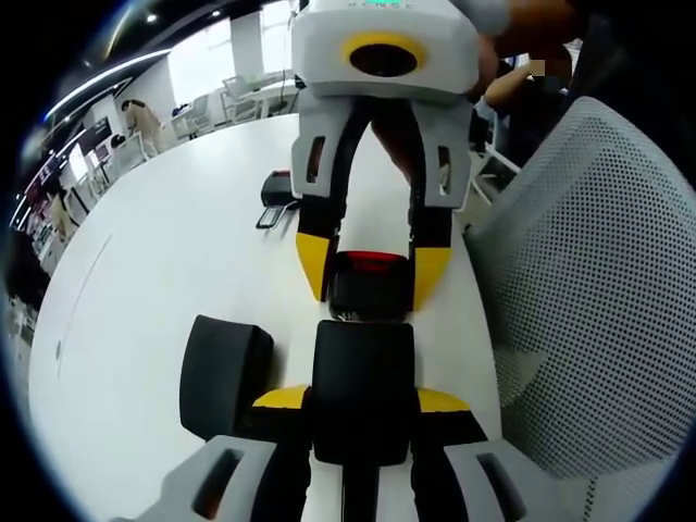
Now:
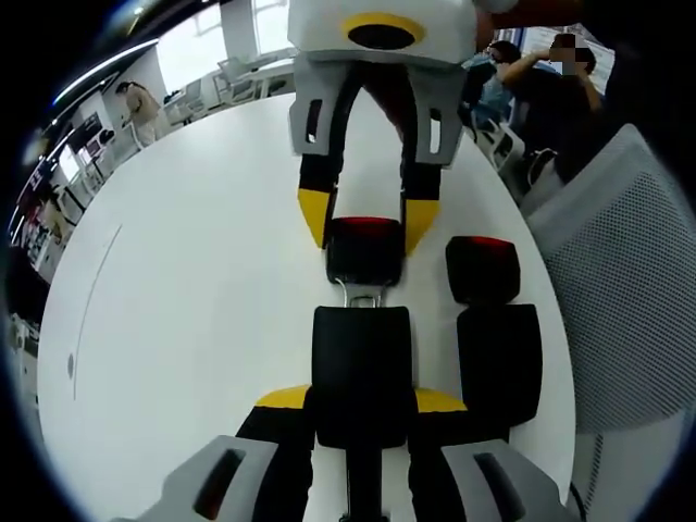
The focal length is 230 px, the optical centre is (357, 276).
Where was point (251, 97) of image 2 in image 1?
[253, 116]
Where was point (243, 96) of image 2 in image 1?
[245, 115]
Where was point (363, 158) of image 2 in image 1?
hidden
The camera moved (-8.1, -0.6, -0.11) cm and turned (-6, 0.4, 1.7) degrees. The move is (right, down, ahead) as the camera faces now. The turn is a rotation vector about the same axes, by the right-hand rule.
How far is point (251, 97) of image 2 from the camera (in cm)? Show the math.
Same point in image 1: (253, 116)
Lens distortion: too large to triangulate
Depth ≈ 149.3 cm
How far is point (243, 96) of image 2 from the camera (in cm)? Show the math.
Same point in image 1: (245, 115)
Lens distortion: too large to triangulate
Depth ≈ 148.4 cm
